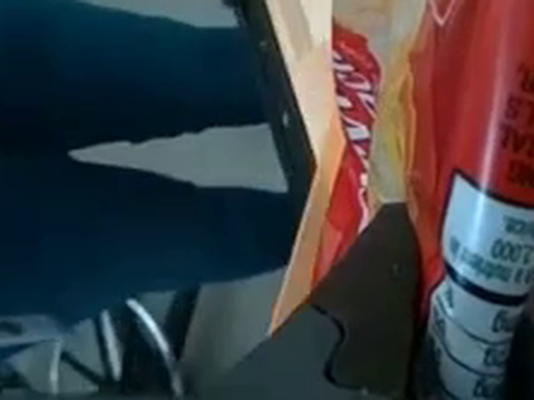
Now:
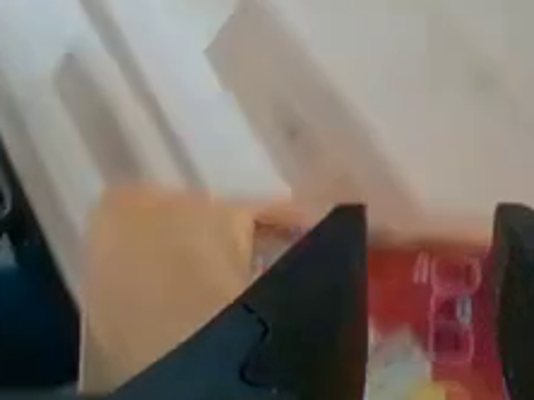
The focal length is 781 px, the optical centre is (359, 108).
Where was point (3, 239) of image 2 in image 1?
out of view
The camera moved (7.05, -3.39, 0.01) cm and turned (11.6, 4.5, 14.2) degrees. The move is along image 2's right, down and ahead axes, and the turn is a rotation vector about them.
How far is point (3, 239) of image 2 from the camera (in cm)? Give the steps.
Same point in image 1: out of view, so can't triangulate
Depth by eye ≈ 39.2 cm
